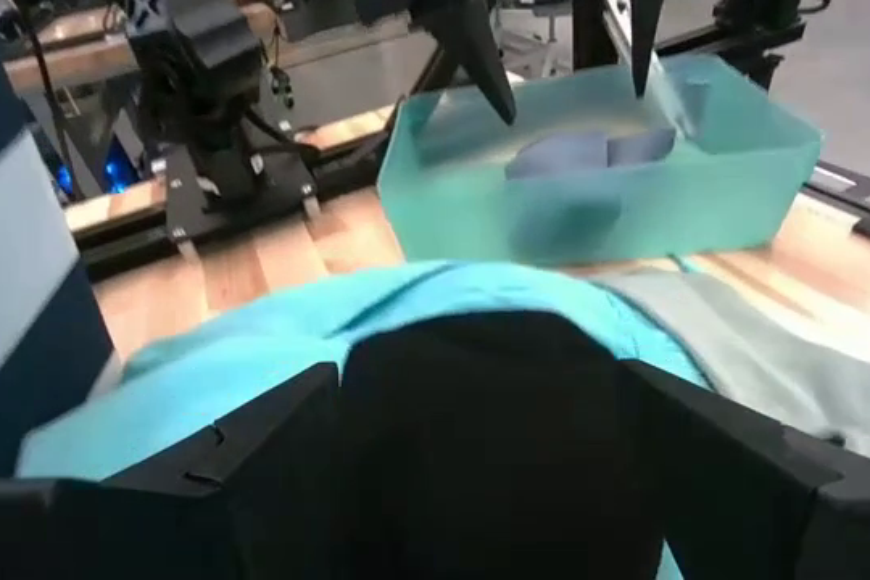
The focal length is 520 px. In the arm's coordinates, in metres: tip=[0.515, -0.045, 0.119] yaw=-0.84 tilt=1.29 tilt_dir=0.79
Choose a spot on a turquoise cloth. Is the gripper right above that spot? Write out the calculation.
Turquoise cloth: at (202, 371)
Where the gripper would land: (521, 567)
Gap right in the image ≈ -0.102 m
Gap up in the image ≈ 0.055 m
Image right, in the arm's axes = (cos(yaw), sin(yaw)) = (cos(-0.84), sin(-0.84)) = (0.667, -0.745)
Image up, in the arm's axes = (-sin(yaw), cos(yaw)) = (0.745, 0.667)
Move = gap right × image right + gap up × image up = -0.102 × (0.667, -0.745) + 0.055 × (0.745, 0.667) = (-0.027, 0.113) m
Goal = tip + move = (0.515, -0.045) + (-0.027, 0.113) = (0.488, 0.068) m
Length of the move = √((-0.027)² + 0.113²) = 0.116 m
Lined up (within 0.02 m)? 0.116 ≥ 0.02, so no
